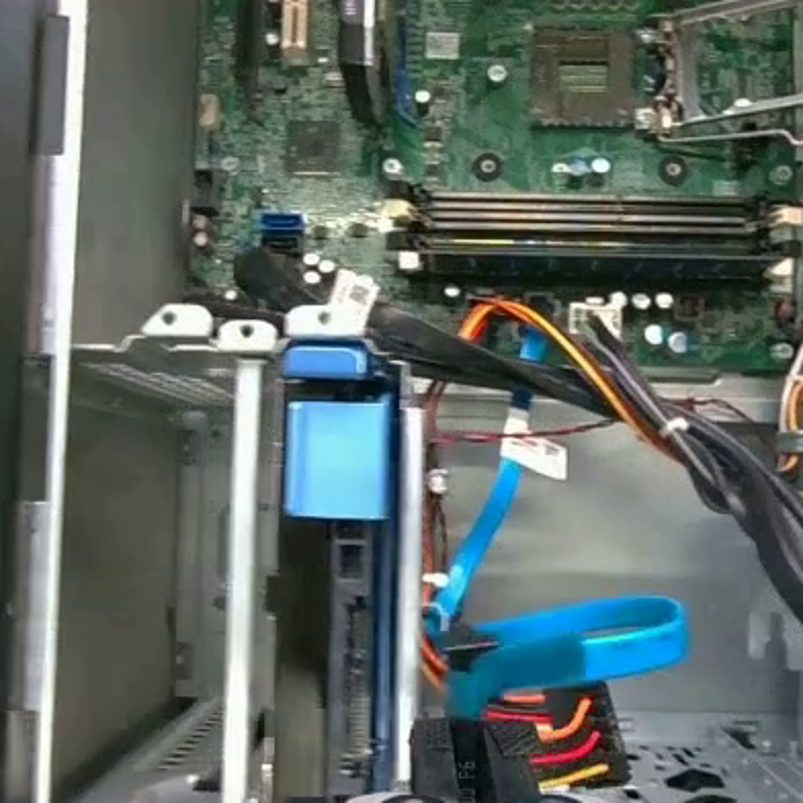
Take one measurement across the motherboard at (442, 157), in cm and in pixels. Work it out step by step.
Actual size ≈ 24.3 cm
Edges: (195, 157), (795, 157)
Size in pixels = 795 - 195 = 600 px
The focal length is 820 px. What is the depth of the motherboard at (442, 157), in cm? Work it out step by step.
Distance from the camera = focal length * actual size / size in pixels = 820 * 24.3 / 600 = 33.2 cm
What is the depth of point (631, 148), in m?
0.33
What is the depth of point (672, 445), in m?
0.27
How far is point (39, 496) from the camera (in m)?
0.17
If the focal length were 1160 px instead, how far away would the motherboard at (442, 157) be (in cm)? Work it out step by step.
Distance from the camera = focal length * actual size / size in pixels = 1160 * 24.3 / 600 = 47.0 cm
